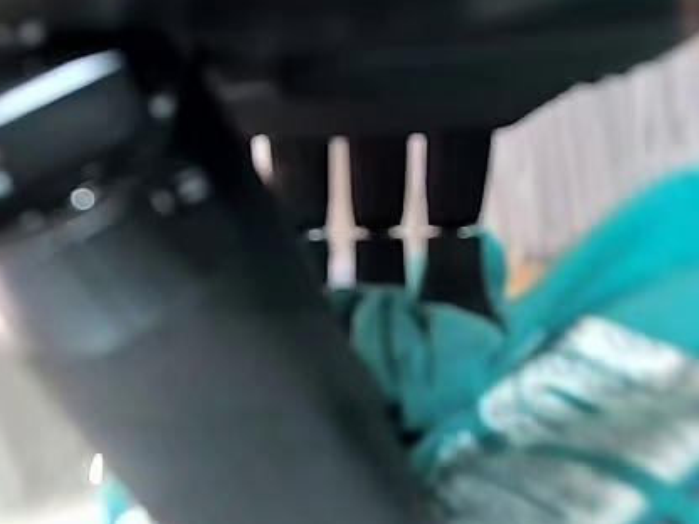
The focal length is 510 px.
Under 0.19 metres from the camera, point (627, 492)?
yes

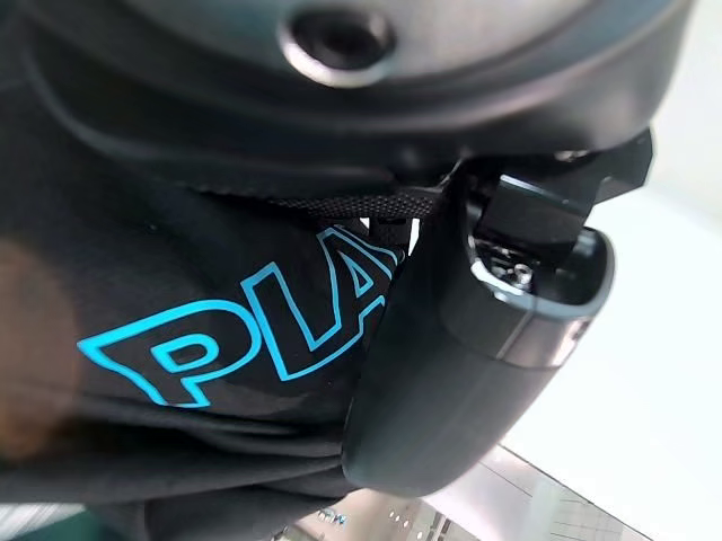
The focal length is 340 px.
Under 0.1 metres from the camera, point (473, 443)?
yes

